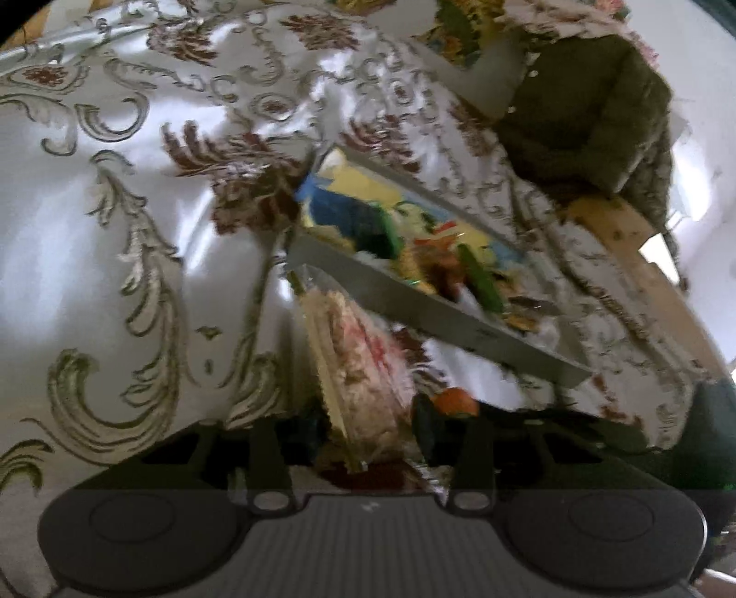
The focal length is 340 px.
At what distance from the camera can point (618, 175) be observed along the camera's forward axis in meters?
0.607

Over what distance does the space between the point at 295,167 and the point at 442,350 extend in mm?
215

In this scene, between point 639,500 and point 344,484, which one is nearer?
point 639,500

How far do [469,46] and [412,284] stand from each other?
3.587 ft

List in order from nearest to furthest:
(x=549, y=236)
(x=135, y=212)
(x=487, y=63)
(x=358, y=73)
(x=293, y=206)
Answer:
(x=135, y=212), (x=293, y=206), (x=358, y=73), (x=549, y=236), (x=487, y=63)

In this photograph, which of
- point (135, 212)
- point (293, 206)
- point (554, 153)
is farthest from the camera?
point (554, 153)

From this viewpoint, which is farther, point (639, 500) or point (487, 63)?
point (487, 63)

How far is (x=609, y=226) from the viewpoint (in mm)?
649

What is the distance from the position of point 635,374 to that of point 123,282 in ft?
2.035

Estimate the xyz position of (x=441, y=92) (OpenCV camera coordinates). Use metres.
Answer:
(0.154, -0.509, 0.631)

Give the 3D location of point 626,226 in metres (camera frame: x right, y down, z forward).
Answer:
(0.603, -0.221, 0.624)

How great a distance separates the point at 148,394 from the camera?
4.62 inches

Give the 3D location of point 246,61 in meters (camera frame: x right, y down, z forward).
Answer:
(-0.181, -0.369, 0.361)

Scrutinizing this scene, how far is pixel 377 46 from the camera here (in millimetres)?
532

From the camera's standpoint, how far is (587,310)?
50.0 cm

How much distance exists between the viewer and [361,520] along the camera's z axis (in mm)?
54

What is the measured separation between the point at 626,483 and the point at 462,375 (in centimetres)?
21.7

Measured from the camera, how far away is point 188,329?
145 millimetres

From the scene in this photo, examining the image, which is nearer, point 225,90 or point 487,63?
point 225,90

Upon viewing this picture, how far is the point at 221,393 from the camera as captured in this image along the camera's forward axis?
14.2cm

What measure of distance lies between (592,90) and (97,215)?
3.339ft

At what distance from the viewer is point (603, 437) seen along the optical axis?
17.3cm

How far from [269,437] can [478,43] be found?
1265 millimetres
